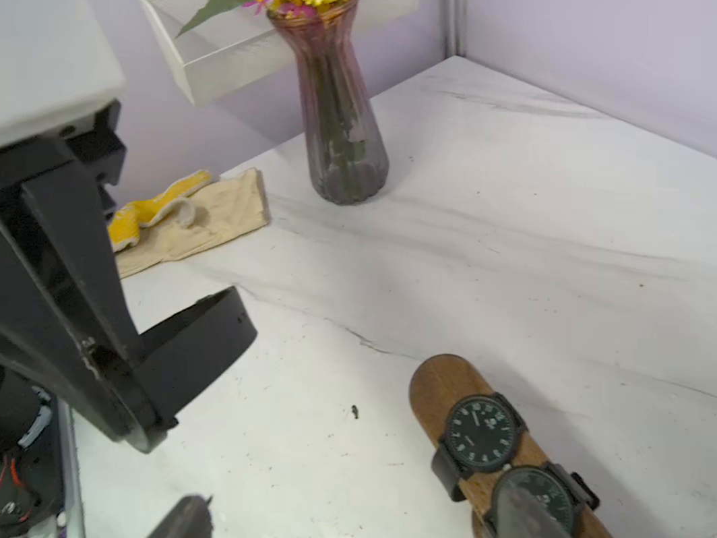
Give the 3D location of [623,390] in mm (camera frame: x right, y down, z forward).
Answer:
(206, 88, 361)

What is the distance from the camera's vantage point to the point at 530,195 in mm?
525

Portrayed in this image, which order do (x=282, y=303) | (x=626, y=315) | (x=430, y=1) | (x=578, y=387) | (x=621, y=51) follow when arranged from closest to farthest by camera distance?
(x=578, y=387) → (x=626, y=315) → (x=282, y=303) → (x=621, y=51) → (x=430, y=1)

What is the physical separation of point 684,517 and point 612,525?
0.044 metres

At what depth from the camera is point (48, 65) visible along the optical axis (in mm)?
76

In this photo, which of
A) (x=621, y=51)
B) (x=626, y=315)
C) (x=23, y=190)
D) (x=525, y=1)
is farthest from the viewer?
(x=525, y=1)

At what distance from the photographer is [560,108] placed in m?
0.631

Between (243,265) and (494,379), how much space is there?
0.995 feet

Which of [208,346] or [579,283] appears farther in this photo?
[579,283]

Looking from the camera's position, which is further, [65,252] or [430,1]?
[430,1]

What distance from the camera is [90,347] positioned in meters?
0.149

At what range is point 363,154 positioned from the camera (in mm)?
535

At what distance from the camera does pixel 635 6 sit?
53.9cm

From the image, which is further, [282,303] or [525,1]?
[525,1]

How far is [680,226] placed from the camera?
0.457 meters

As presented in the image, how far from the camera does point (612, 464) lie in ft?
1.074

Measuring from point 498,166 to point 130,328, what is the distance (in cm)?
51.0

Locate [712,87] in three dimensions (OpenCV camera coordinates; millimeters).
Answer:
(391, -187, 507)

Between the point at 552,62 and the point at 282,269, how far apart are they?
0.495 m

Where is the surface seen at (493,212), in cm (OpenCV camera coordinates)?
(15.2, -6.1, 51.7)

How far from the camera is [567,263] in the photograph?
451mm

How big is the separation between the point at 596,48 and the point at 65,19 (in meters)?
0.681

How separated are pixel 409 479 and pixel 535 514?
27.9cm
